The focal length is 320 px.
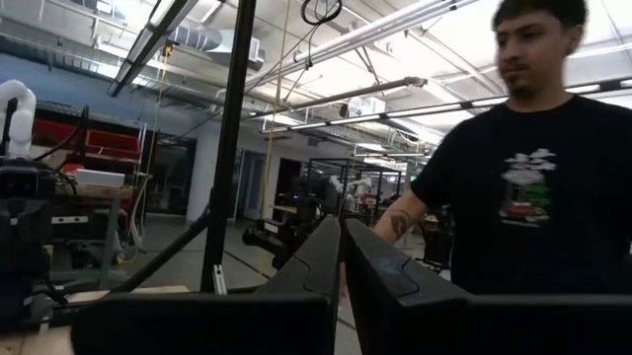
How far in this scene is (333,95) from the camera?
4620mm

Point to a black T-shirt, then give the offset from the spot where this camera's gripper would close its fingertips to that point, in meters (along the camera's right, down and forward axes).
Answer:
[533,169], offset (0.399, -0.040, 0.492)

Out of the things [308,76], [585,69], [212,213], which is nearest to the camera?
[212,213]

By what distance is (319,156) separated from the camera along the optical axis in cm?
526.4

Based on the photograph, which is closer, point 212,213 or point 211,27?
point 212,213

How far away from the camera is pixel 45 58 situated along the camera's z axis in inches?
161.92

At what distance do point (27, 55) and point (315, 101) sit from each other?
3.799 metres

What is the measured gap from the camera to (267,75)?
4.086 meters

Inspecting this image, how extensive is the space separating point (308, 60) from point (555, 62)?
3.238 m

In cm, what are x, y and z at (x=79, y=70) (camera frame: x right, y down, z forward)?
(-333.9, -153.8, 442.4)

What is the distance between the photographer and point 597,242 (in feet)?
1.783

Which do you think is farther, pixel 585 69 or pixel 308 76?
pixel 308 76

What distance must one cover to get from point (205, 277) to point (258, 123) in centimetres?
454.7

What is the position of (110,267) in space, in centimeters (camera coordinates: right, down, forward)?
(-180.1, 75.8, 274.2)

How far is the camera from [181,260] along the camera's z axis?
3.822m

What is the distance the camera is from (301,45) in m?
3.693

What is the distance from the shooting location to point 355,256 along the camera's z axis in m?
0.089

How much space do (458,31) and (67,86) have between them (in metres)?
4.999
